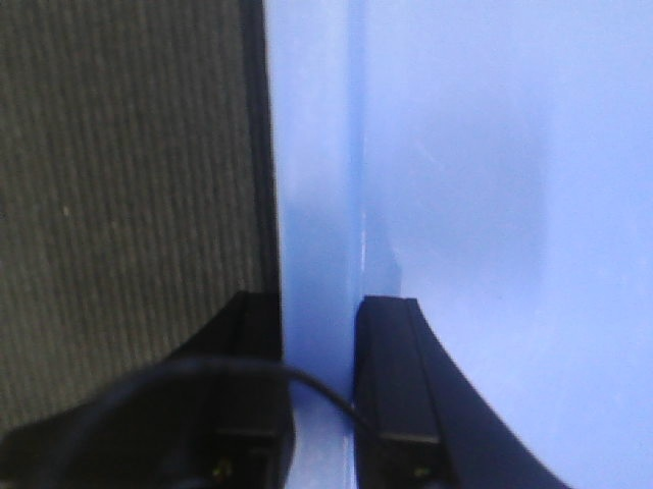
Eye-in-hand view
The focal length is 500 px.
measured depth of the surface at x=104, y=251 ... 12 centimetres
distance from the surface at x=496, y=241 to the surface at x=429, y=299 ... 2 centimetres
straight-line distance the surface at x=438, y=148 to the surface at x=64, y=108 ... 8 centimetres
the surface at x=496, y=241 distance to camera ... 12 centimetres
